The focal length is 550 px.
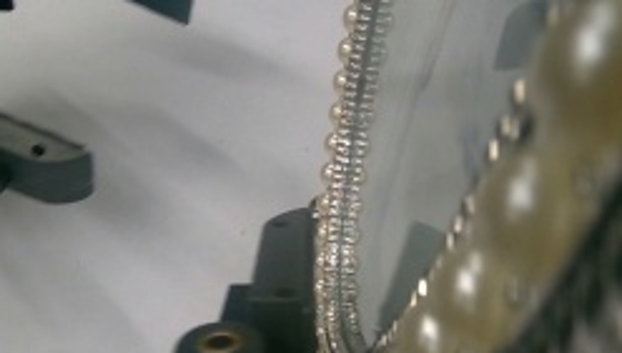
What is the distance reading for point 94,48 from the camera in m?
0.280

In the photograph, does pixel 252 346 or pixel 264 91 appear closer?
pixel 252 346

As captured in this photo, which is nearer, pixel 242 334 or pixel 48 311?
pixel 242 334

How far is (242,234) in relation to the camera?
0.173m

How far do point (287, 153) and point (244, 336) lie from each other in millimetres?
125

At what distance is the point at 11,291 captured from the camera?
18.3 centimetres

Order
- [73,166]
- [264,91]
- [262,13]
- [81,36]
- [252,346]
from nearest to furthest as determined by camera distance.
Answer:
1. [252,346]
2. [73,166]
3. [264,91]
4. [262,13]
5. [81,36]

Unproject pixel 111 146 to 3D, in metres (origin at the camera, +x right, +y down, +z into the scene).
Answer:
(-0.080, -0.012, 0.222)

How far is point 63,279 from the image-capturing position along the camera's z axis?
0.180 metres

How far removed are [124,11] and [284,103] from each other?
0.452ft

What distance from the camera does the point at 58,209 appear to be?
0.205 m

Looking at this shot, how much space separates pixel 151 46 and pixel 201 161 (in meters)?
0.093

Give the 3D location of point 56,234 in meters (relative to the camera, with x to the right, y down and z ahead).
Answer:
(-0.092, 0.021, 0.196)

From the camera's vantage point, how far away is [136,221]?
189 millimetres

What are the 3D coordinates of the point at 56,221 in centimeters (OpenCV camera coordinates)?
(-9.4, 1.7, 20.1)

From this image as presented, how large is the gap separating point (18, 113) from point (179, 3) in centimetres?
11.5

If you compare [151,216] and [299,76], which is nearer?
[151,216]

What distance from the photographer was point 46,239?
196 millimetres

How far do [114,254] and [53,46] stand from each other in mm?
162

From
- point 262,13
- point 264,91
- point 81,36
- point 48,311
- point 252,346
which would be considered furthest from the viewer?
point 81,36

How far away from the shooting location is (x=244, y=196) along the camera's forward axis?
0.603 feet

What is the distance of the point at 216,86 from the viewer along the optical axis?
23.0 centimetres

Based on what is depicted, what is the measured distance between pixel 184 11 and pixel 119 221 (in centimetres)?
7.8
